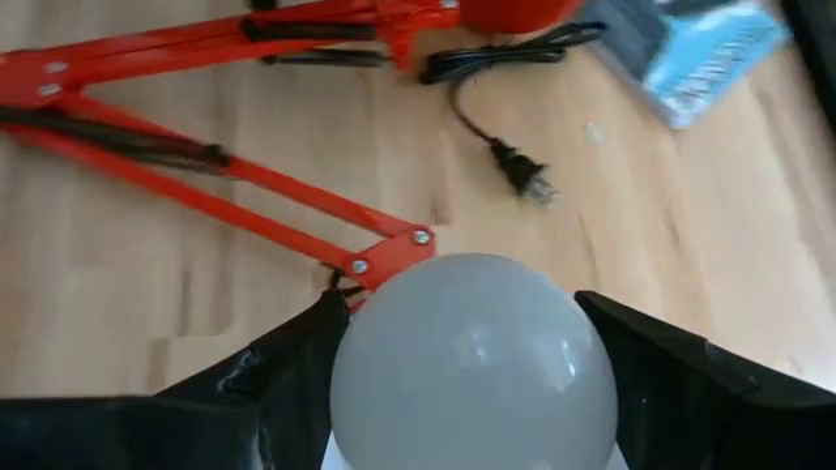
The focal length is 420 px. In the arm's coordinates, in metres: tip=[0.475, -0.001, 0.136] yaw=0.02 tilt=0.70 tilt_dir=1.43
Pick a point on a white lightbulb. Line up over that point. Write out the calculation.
White lightbulb: pixel (469, 372)
Where the gripper would land: (465, 309)
Offset right in the picture ≈ -0.006 m
Offset up in the picture ≈ -0.017 m
Picture right, in the arm's axes = (cos(yaw), sin(yaw)) = (cos(0.02), sin(0.02)) = (1.000, 0.020)
Picture up, in the arm's axes = (-sin(yaw), cos(yaw)) = (-0.020, 1.000)
Move = offset right * picture right + offset up * picture up = -0.006 * (1.000, 0.020) + (-0.017) * (-0.020, 1.000) = (-0.006, -0.017) m
New position = tip + move = (0.475, -0.001) + (-0.006, -0.017) = (0.469, -0.018) m
Distance to move = sqrt((-0.006)^2 + (-0.017)^2) = 0.018 m
Lined up before moving (within 0.02 m)? 0.018 < 0.02, so yes
